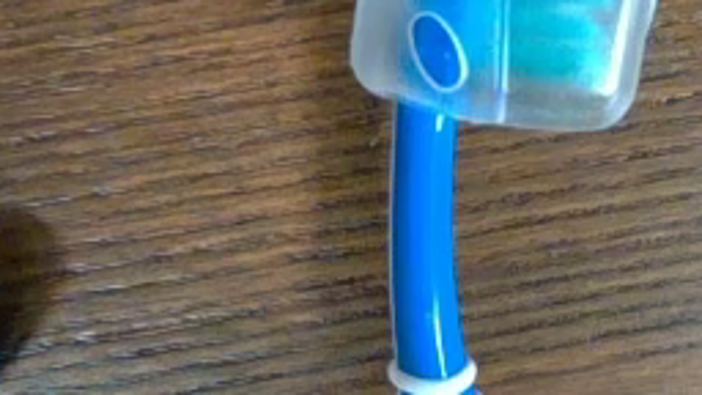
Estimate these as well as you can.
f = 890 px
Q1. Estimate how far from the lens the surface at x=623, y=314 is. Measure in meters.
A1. 0.09

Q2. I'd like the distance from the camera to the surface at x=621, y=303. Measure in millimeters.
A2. 87

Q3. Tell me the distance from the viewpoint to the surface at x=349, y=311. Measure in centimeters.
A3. 9

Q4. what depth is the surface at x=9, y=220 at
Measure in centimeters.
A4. 9

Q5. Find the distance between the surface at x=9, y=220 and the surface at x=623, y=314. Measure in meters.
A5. 0.06

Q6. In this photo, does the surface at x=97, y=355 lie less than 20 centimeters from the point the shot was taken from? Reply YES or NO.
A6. YES

